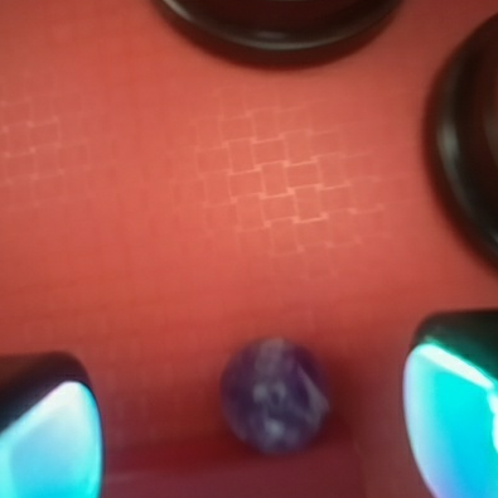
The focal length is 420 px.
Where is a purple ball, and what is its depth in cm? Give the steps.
Pixel: (275, 405)
Edges: (267, 340), (281, 451)
Apparent size = √((281 − 267)² + (451 − 340)²) = 112 px
True size ≈ 2.4 cm
Depth = focal length × true size / apparent size = 420 × 2.4 / 112 = 9.0 cm
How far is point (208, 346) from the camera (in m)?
0.116
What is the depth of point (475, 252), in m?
0.122
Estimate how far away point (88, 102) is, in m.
0.123
